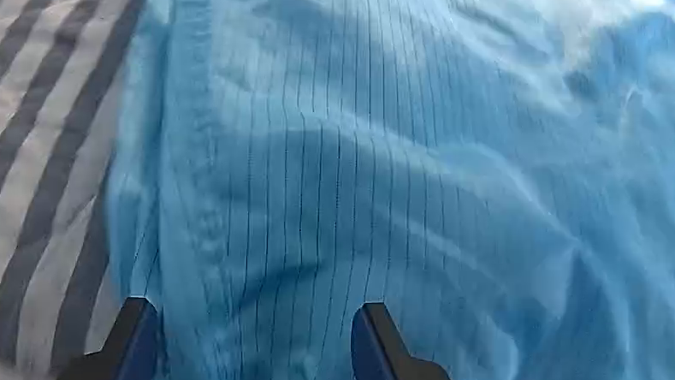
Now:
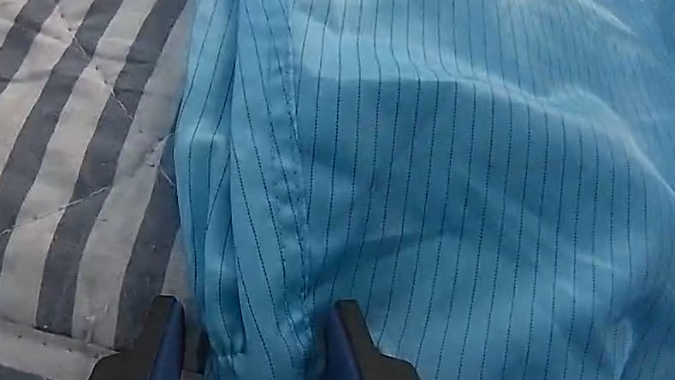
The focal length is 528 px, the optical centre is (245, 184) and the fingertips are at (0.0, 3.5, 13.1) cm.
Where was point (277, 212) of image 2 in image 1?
[199, 247]
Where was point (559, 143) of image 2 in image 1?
[452, 186]
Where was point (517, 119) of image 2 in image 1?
[412, 166]
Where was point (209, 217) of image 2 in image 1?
[135, 258]
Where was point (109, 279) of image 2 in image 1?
[46, 317]
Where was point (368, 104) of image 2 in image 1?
[277, 154]
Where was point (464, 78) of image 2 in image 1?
[362, 131]
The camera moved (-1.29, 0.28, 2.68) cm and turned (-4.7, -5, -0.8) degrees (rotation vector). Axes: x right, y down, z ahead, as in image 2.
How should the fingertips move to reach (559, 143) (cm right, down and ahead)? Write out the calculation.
Match in image 1: (452, 186)
Lens distortion: too large to triangulate
Depth ~ 13.2 cm
Right of the camera ~ 9.0 cm
Down from the camera ~ -1.2 cm
From the fingertips = (right, down, depth) - fingertips = (9.0, -1.2, 13.2) - (0.0, 3.5, 13.1) = (9.0, -4.7, 0.1) cm
Between the fingers? no
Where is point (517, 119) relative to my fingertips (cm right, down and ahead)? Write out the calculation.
Match in image 1: (412, 166)
Lens distortion: too large to triangulate
Depth ~ 13.4 cm
Right of the camera ~ 7.6 cm
Down from the camera ~ -1.8 cm
From the fingertips = (right, down, depth) - fingertips = (7.6, -1.8, 13.4) - (0.0, 3.5, 13.1) = (7.6, -5.3, 0.3) cm
Between the fingers? no
